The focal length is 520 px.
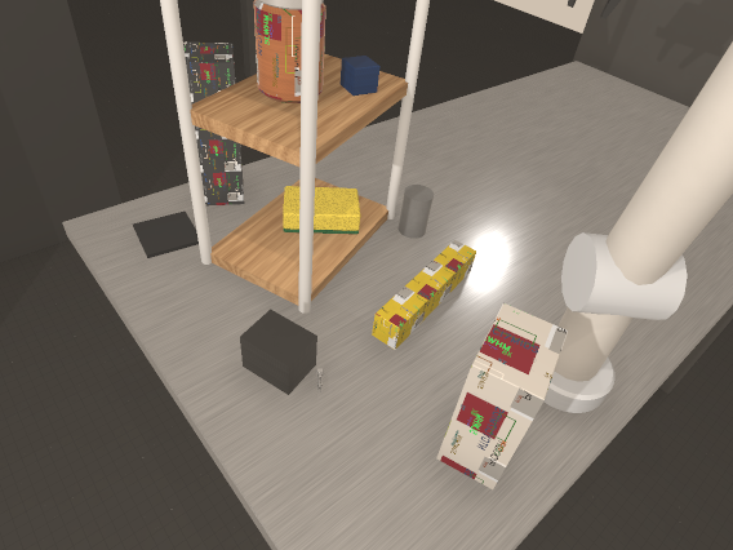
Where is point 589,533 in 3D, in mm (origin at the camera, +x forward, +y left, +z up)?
(1374, -588, -684)

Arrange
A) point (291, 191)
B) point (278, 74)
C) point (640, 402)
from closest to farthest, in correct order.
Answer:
1. point (278, 74)
2. point (640, 402)
3. point (291, 191)

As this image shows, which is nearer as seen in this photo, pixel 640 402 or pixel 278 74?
pixel 278 74

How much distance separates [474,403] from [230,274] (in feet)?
1.33

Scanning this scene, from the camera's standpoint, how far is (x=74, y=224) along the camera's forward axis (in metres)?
0.77

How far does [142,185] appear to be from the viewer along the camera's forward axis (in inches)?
90.74

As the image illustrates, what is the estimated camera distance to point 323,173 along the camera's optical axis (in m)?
0.94

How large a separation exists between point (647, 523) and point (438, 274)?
3.869 feet

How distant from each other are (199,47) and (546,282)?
60.8 cm

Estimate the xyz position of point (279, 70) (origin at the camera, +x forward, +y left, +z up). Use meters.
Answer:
(0.585, 0.100, 0.234)

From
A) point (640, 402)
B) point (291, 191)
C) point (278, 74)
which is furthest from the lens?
point (291, 191)

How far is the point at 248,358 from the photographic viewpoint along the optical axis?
1.961ft

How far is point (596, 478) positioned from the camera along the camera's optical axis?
1490 mm

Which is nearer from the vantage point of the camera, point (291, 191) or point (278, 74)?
point (278, 74)

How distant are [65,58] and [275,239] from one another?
1347mm

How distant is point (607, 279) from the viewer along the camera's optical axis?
0.49 metres

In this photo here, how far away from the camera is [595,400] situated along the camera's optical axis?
1.956 ft

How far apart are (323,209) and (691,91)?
1.13 m

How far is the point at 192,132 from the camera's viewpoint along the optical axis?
1.968 feet

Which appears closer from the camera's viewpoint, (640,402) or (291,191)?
(640,402)

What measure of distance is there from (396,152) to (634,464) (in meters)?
1.30

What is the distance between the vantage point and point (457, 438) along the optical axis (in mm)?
514

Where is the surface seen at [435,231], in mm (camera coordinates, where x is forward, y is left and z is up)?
(844, -113, 71)
